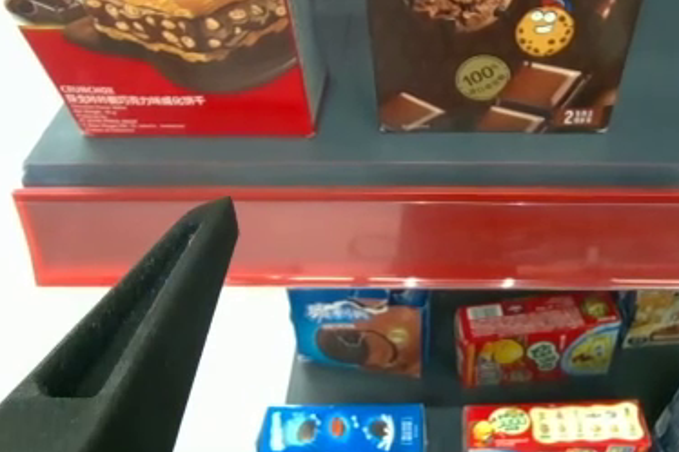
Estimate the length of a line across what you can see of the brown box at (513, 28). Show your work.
Actual span ≈ 8.9 cm
Opposite edges: (371, 28), (632, 28)
Span in pixels = 632 − 371 = 261 px
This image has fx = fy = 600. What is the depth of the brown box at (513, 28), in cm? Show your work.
Distance from the camera = focal length × actual span ÷ span in pixels = 600 × 8.9 ÷ 261 = 20.5 cm
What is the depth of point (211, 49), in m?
0.21
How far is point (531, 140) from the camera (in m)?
0.24
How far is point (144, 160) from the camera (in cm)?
23.4
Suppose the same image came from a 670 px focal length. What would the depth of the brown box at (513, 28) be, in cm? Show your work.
Distance from the camera = focal length × actual span ÷ span in pixels = 670 × 8.9 ÷ 261 = 22.8 cm
